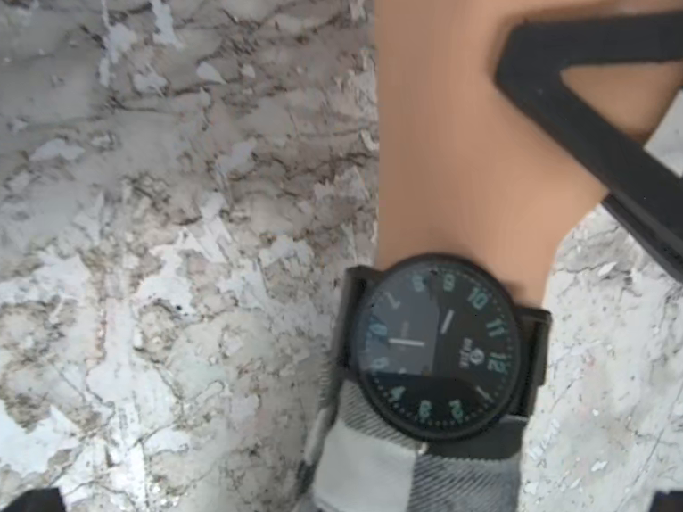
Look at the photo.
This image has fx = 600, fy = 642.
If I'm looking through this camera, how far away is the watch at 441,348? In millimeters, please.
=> I'd estimate 143 millimeters.
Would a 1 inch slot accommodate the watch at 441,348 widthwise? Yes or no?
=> no
